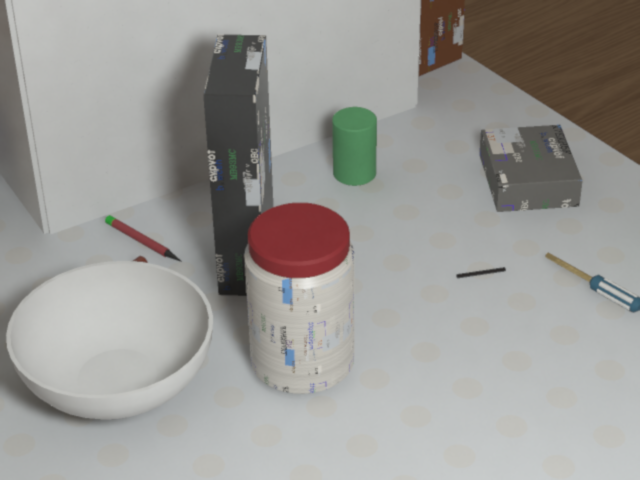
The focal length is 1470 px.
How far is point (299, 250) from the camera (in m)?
0.994
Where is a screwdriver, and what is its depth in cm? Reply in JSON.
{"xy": [603, 286], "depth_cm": 113.3}
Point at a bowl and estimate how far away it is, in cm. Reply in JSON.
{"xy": [110, 338], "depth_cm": 110.4}
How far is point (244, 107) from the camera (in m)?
1.039
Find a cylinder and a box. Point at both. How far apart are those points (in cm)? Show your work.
Cylinder: at (354, 146), depth ≈ 123.5 cm
Box: at (237, 150), depth ≈ 106.2 cm
Gap across the image ≈ 9.0 cm
Depth gap = 123.5 - 106.2 = 17.3 cm
Distance = √(gap across the image² + depth gap²) = √(9.0² + 17.3²) = 19.5 cm
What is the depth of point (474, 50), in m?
2.966
